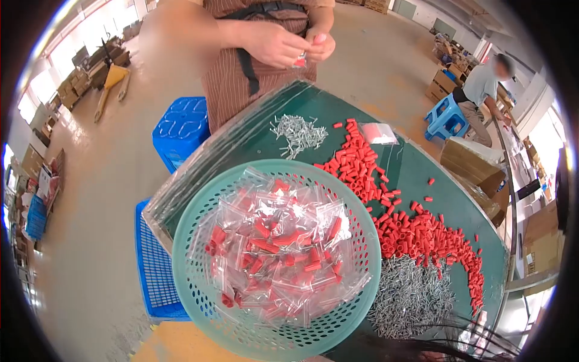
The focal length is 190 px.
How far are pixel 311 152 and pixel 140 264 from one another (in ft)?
2.909

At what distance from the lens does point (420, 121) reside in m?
2.442

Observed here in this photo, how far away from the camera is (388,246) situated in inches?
11.42

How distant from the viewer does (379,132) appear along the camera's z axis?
0.420 meters

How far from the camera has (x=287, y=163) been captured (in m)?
0.265

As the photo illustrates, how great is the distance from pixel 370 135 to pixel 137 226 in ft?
3.319

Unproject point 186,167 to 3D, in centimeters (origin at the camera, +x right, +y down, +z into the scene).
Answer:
(-22.2, -4.7, 35.4)

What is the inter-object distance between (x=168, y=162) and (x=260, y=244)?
75.3 centimetres

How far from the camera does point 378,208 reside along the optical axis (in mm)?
356

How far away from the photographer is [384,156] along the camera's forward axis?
412 mm

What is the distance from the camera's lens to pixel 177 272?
0.608 ft

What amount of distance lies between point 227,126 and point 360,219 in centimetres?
35.6

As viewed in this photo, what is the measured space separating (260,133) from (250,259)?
27.7cm

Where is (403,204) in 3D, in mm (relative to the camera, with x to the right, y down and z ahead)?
(259, 35, 361)

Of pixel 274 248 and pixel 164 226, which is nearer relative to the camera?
pixel 274 248

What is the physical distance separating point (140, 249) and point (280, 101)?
0.889 m

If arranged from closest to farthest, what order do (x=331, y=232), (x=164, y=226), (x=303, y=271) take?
(x=303, y=271) < (x=331, y=232) < (x=164, y=226)

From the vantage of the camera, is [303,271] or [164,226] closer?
[303,271]

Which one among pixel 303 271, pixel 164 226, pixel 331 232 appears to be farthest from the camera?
pixel 164 226

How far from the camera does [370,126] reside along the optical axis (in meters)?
0.431

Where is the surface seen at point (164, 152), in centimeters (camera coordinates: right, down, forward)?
(-55.0, -16.2, 67.7)

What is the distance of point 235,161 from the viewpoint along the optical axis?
370 mm
